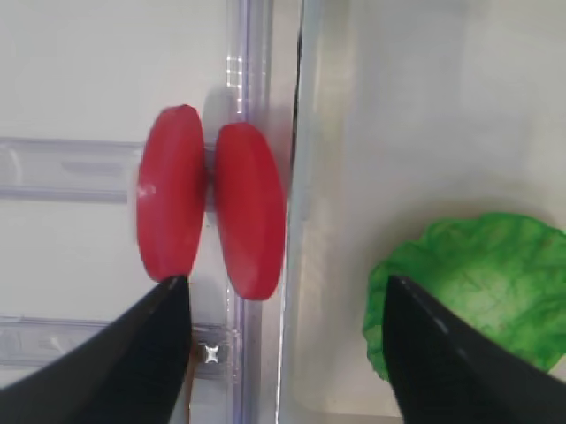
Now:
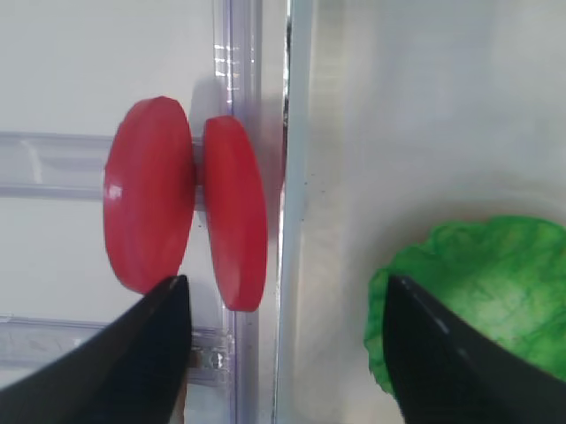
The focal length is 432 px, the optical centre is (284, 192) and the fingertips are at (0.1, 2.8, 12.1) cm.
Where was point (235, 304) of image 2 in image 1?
[251, 295]
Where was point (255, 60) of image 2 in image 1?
[265, 72]
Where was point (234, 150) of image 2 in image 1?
[255, 153]
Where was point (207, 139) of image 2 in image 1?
[221, 144]
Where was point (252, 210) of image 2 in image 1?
[273, 206]
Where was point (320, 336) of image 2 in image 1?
[320, 329]
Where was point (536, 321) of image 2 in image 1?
[520, 309]
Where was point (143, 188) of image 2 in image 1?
[171, 187]
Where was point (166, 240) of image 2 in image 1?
[184, 237]
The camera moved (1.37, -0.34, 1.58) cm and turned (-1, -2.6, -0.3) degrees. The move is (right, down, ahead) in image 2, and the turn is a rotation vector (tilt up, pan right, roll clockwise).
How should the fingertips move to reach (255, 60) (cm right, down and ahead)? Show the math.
In image 1: (265, 72)
Lens distortion: small
With the camera's turn undone = (265, 72) rotated by (1, 2.6, 0.3) degrees = (285, 64)
Parallax in x = 285 − 255 = 30 px
Pixels from centre = 285 − 284 = 1 px
Depth = (focal length × move right − pixels from centre × move ahead) ÷ parallax = (432 × 1.37 − 1 × 1.58) ÷ 30 = (591.84 − 1.58) ÷ 30 = 590.26 ÷ 30 = 19.7 cm
Right of the camera = (x − centre x) × depth ÷ focal length = (255 − 284) × 19.7 ÷ 432 = -1.3 cm
Down from the camera = (y − centre y) × depth ÷ focal length = (60 − 192) × 19.7 ÷ 432 = -6.0 cm
From the fingertips = (right, down, depth) − fingertips = (-1.3, -6.0, 19.7) − (0.1, 2.8, 12.1) = (-1.4, -8.8, 7.6) cm
Would the fingertips close on that exact spot? no
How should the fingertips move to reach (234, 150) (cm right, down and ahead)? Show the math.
In image 1: (255, 153)
Lens distortion: small
With the camera's turn undone = (255, 153) rotated by (1, 2.6, 0.3) degrees = (275, 145)
Parallax in x = 275 − 234 = 41 px
Pixels from centre = 275 − 284 = -9 px
Depth = (focal length × move right − pixels from centre × move ahead) ÷ parallax = (432 × 1.37 − (-9) × 1.58) ÷ 41 = (591.84 − (-14.22)) ÷ 41 = 606.06 ÷ 41 = 14.8 cm
Right of the camera = (x − centre x) × depth ÷ focal length = (234 − 284) × 14.8 ÷ 432 = -1.7 cm
Down from the camera = (y − centre y) × depth ÷ focal length = (150 − 192) × 14.8 ÷ 432 = -1.4 cm
From the fingertips = (right, down, depth) − fingertips = (-1.7, -1.4, 14.8) − (0.1, 2.8, 12.1) = (-1.8, -4.2, 2.7) cm
Would the fingertips close on that exact spot? no
